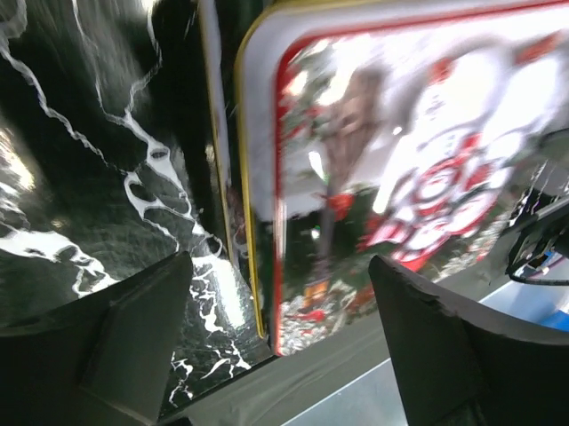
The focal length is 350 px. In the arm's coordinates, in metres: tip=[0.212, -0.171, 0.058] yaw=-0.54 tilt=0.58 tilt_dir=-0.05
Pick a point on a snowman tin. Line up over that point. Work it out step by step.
Snowman tin: pixel (396, 119)
Going straight down, the gripper lands at: (281, 261)
Offset right in the image ≈ 0.032 m
Offset up in the image ≈ 0.063 m
Image right, in the arm's axes = (cos(yaw), sin(yaw)) = (cos(-0.54), sin(-0.54)) = (0.858, -0.514)
Image up, in the arm's axes = (-sin(yaw), cos(yaw)) = (0.514, 0.858)
Move = offset right × image right + offset up × image up = 0.032 × (0.858, -0.514) + 0.063 × (0.514, 0.858) = (0.060, 0.038) m
Goal = tip + move = (0.212, -0.171) + (0.060, 0.038) = (0.272, -0.133) m
Length of the move = √(0.060² + 0.038²) = 0.071 m
Lined up already (within 0.02 m)? 0.071 ≥ 0.02, so no
